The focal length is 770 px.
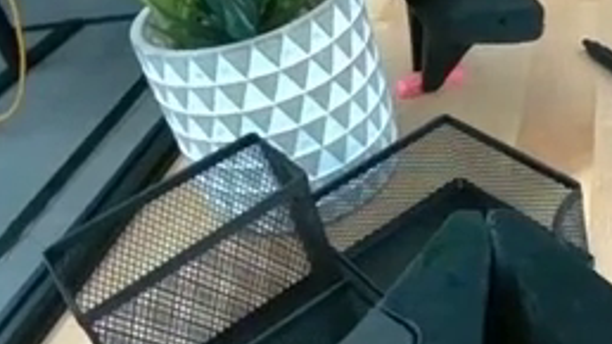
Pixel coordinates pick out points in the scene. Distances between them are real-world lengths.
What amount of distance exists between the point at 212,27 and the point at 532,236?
328 millimetres

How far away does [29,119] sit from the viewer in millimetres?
2718

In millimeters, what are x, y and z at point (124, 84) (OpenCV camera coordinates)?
(-614, -308, 2749)

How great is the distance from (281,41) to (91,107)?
93.79 inches

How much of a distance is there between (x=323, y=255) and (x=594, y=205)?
155mm

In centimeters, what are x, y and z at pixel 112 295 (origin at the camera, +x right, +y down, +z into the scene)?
(-7.0, 4.5, 30.1)

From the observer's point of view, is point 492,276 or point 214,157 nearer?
point 492,276

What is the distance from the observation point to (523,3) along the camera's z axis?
442 millimetres

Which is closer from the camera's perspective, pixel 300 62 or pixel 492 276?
pixel 492 276

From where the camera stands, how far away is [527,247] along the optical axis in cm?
8.9

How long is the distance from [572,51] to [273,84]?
0.251 meters

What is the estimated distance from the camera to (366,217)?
1.462 feet

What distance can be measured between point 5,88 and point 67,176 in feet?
2.718

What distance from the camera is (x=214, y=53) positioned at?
391 mm

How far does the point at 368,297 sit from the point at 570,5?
14.02 inches

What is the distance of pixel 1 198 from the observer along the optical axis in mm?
2347

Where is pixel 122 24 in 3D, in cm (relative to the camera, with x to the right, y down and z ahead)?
(-72.8, -59.8, 319.3)

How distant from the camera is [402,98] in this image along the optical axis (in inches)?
21.42

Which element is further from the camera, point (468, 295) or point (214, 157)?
point (214, 157)

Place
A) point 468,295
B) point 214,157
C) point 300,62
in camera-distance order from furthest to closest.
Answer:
point 300,62, point 214,157, point 468,295

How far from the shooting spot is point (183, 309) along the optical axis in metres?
0.328

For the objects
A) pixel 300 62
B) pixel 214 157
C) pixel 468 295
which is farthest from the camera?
pixel 300 62

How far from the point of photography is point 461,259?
0.087m
